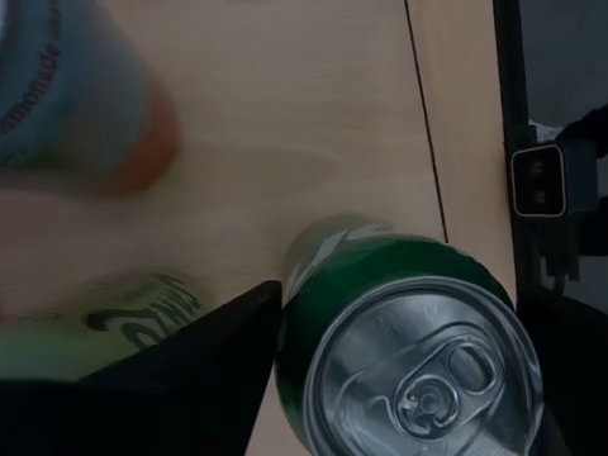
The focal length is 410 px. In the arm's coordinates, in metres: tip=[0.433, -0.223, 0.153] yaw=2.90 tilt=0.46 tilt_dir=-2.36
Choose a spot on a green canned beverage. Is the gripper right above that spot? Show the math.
Green canned beverage: at (408, 367)
Spot straight below the gripper: (402, 303)
Gap right in the image ~ -0.004 m
Gap up in the image ~ -0.012 m
Image right, in the arm's axes = (cos(yaw), sin(yaw)) = (cos(2.90), sin(2.90)) = (-0.971, 0.239)
Image up, in the arm's axes = (-sin(yaw), cos(yaw)) = (-0.239, -0.971)
Move = gap right * image right + gap up * image up = -0.004 * (-0.971, 0.239) + (-0.012) * (-0.239, -0.971) = (0.007, 0.011) m
Goal = tip + move = (0.433, -0.223) + (0.007, 0.011) = (0.440, -0.212) m
Length of the move = sqrt(0.007**2 + 0.011**2) = 0.013 m
Lined up (within 0.02 m)? 0.013 < 0.02, so yes
